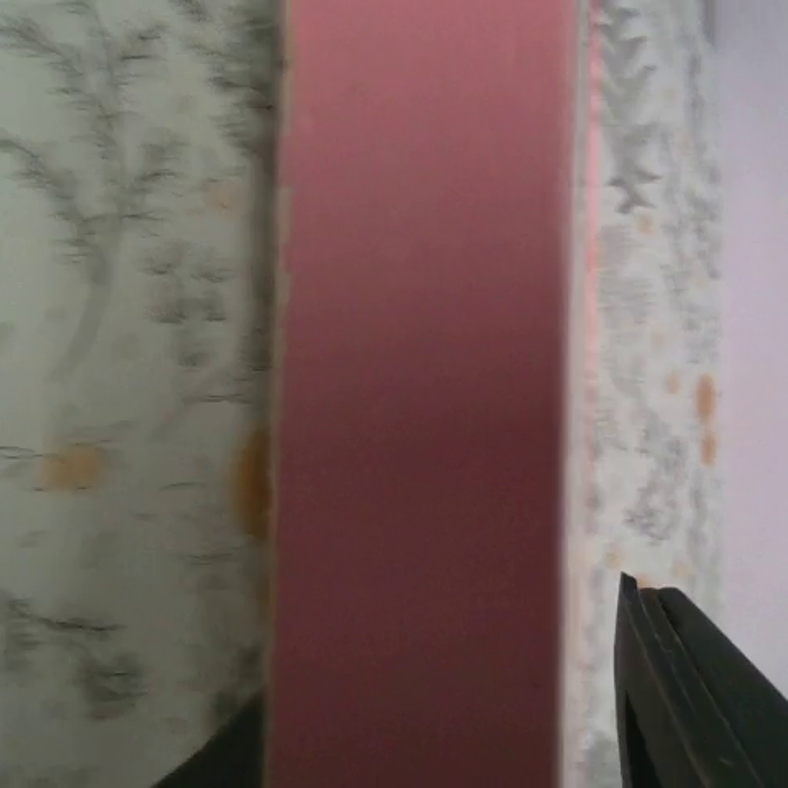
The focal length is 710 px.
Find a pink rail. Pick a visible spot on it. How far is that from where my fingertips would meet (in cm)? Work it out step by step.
Where the fingertips would meet: pixel (493, 651), depth ~ 9.5 cm
Pink rail: pixel (421, 378), depth ~ 6.3 cm
Forward = object depth - fingertip depth = 6.3 - 9.5 = -3.2 cm
Right of the fingertips ~ -0.7 cm
Down from the fingertips ~ -3.6 cm
Total distance = sqrt(forward**2 + right**2 + down**2) = sqrt((-3.2)**2 + (-0.7)**2 + (-3.6)**2) = 4.9 cm
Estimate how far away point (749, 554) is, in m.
0.58
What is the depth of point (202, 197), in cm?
21.8
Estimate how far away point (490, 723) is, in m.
0.06
